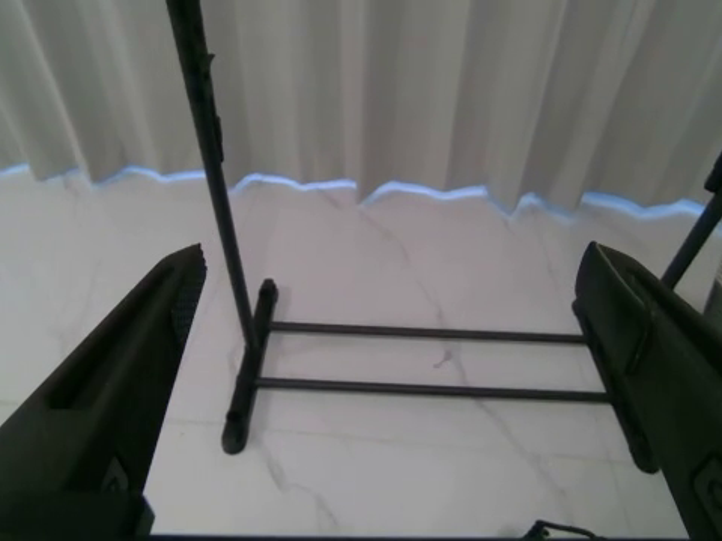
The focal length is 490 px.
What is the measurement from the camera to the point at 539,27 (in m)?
1.11

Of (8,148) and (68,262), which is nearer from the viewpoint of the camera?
(68,262)

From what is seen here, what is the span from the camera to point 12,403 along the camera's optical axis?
2.870ft

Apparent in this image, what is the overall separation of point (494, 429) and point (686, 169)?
974 mm

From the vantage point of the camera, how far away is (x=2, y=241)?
1221 mm

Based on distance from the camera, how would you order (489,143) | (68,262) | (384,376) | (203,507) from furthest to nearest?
(489,143), (68,262), (384,376), (203,507)

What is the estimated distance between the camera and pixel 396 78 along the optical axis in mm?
1237

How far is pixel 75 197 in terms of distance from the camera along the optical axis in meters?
1.38

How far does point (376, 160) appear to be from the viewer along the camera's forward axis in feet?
4.48

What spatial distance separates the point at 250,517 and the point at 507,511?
1.325 ft

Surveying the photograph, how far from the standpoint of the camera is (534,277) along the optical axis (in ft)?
3.92

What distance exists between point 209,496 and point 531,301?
78.6 centimetres

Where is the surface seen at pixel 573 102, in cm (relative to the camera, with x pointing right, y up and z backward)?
(53.1, 41.9, -121.9)

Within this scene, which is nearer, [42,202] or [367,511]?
[367,511]

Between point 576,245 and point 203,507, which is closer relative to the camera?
point 203,507

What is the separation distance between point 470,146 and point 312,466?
0.94m

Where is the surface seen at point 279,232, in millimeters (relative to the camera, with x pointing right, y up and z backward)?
(-217, 102, -1293)

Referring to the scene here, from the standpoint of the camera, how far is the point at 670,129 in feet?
4.10

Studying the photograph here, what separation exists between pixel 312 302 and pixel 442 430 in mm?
404

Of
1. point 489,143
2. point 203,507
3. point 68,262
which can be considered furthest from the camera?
point 489,143

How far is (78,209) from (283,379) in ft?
2.76

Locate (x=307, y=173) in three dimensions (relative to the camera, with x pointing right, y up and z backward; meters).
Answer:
(-0.157, 0.286, -1.437)

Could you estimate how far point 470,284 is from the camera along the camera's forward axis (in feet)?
3.81
